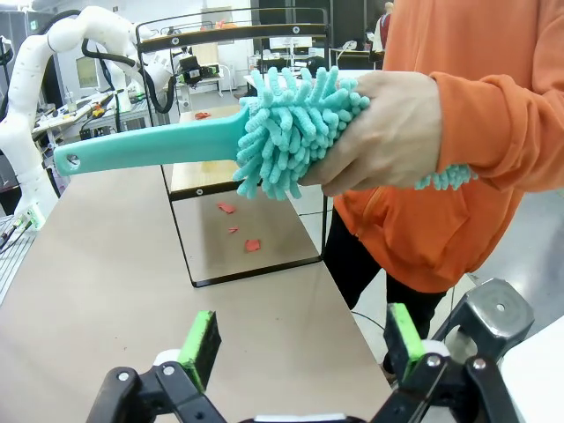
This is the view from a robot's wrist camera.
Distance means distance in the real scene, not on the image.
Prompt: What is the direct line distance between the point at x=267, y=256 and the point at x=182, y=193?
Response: Approximately 192 millimeters

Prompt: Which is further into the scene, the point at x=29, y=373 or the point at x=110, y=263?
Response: The point at x=110, y=263

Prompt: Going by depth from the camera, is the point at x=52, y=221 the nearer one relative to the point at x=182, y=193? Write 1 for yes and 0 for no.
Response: 0

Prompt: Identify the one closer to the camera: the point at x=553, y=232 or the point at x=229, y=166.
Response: The point at x=229, y=166

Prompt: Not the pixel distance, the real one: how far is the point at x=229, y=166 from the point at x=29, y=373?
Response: Approximately 423 millimeters

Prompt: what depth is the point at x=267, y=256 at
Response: Approximately 512 millimeters

